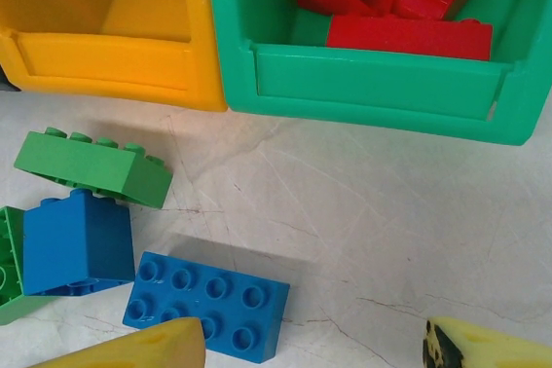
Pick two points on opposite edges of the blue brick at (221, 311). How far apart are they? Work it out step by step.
True size ~ 6.5 cm
Edge pixels: (132, 291), (279, 325)
Size in pixels = sqrt((279 - 132)**2 + (325 - 291)**2) = 151 px
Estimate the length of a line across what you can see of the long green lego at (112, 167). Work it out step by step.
True size ~ 7.1 cm
Edge pixels: (22, 145), (170, 182)
Size in pixels = sqrt((170 - 22)**2 + (182 - 145)**2) = 153 px
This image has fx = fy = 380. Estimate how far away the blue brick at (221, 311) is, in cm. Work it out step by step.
Depth = focal length * true size / size in pixels = 380 * 6.5 / 151 = 16.4 cm
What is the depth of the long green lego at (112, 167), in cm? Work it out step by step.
Depth = focal length * true size / size in pixels = 380 * 7.1 / 153 = 17.6 cm
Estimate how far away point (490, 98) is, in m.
0.134
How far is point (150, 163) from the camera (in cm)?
17.8
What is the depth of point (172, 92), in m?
0.168
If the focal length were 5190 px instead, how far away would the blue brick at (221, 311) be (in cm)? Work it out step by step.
Depth = focal length * true size / size in pixels = 5190 * 6.5 / 151 = 223.4 cm
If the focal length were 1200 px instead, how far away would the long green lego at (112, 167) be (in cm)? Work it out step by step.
Depth = focal length * true size / size in pixels = 1200 * 7.1 / 153 = 55.7 cm
